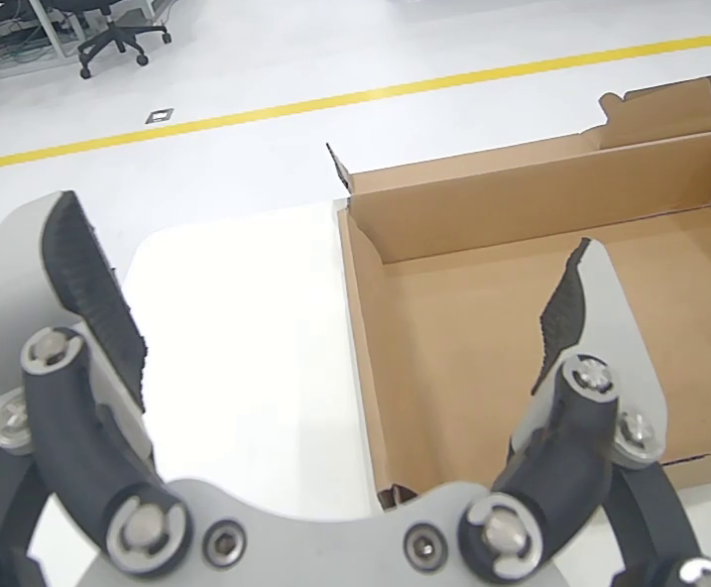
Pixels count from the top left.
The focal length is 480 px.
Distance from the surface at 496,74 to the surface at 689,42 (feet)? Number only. 2.8
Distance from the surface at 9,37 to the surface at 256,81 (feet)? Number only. 8.2
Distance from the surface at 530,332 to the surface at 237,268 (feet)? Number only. 0.8
